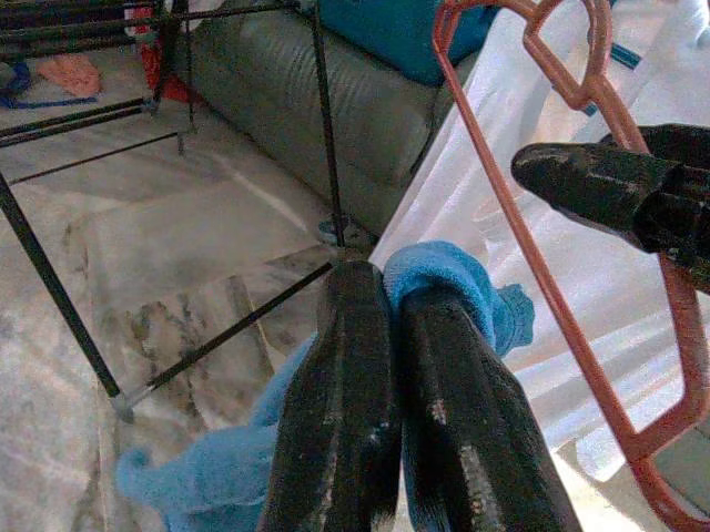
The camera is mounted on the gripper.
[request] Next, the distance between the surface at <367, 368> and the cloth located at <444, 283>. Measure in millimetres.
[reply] The distance is about 26 mm.
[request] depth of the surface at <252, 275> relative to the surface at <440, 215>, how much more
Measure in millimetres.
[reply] The gap is 440 mm.
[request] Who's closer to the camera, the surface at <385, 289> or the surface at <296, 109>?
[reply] The surface at <385, 289> is in front.
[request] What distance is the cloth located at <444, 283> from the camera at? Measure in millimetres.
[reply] Approximately 83 mm.
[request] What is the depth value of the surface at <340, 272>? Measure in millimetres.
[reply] About 88 mm from the camera.
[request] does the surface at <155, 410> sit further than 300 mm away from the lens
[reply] Yes
